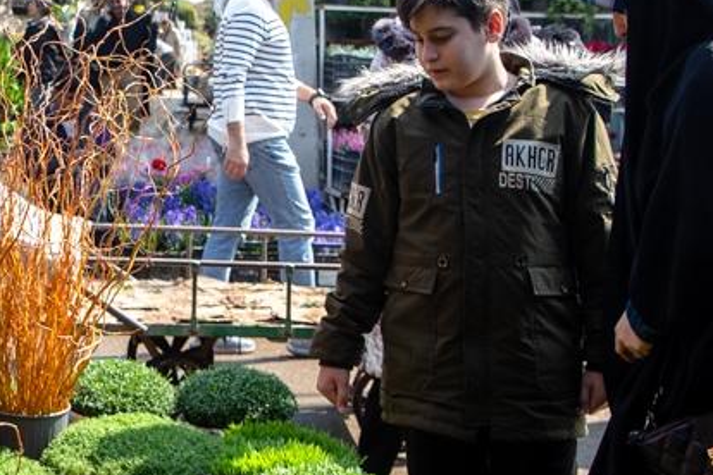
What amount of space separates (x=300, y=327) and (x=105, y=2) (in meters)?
4.02

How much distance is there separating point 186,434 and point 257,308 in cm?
161

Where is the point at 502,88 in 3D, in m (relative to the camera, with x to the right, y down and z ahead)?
(0.32, -0.34, 3.33)

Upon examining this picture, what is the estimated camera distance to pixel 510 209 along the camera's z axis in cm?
322

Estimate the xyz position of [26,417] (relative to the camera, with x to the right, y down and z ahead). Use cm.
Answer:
(-98, 54, 423)

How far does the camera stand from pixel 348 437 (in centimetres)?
540

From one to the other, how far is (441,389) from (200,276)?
376cm

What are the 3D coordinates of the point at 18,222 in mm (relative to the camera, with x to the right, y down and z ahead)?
(-1012, -45, 4257)

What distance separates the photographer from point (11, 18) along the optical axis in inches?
549

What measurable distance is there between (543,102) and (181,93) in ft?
35.7

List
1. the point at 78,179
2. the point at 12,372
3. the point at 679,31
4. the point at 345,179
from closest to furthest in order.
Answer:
the point at 679,31 → the point at 12,372 → the point at 78,179 → the point at 345,179

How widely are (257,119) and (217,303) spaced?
1.06m

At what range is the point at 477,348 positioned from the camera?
10.6ft

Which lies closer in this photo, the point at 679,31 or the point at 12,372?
the point at 679,31

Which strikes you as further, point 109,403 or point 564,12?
point 564,12

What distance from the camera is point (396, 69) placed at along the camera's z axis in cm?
425

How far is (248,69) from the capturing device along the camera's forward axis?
21.2 ft

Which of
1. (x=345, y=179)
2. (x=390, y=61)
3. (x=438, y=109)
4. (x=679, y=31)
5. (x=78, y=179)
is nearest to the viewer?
(x=679, y=31)

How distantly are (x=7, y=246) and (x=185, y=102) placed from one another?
7327 mm

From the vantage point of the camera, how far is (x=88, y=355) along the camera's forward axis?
4435 mm

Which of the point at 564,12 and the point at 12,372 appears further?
the point at 564,12

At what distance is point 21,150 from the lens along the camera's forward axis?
4.12 metres

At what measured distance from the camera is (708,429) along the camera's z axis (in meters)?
2.59
